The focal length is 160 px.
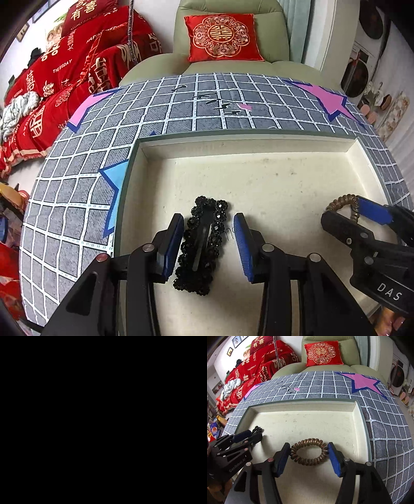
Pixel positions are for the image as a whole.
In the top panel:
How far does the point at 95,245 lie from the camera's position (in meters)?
0.12

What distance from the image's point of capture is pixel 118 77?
1.845 ft

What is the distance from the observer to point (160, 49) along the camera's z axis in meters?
0.98

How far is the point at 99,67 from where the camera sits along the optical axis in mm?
480

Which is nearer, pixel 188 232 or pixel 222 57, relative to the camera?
pixel 188 232

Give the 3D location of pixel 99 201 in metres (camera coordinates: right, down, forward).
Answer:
(-0.119, 0.027, 0.142)

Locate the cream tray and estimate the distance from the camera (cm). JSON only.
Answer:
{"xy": [258, 144], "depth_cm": 15.9}

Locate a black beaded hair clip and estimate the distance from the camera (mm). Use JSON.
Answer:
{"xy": [202, 245], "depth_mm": 109}

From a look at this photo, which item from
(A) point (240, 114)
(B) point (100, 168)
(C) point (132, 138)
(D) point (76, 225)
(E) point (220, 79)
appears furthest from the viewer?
(E) point (220, 79)

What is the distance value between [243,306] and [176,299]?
5.2 centimetres

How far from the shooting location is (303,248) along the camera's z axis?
11.2cm

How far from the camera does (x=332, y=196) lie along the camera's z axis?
139mm

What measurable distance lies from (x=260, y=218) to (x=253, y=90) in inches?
9.39

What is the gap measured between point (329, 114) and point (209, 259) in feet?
1.07

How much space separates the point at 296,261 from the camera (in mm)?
66

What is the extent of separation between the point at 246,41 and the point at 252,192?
88.7 cm

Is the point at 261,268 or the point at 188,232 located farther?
the point at 188,232

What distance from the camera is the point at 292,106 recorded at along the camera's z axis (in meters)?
0.23

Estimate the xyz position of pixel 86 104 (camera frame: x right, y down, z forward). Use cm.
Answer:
(-29.9, -17.6, 27.4)

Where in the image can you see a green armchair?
(230, 34)
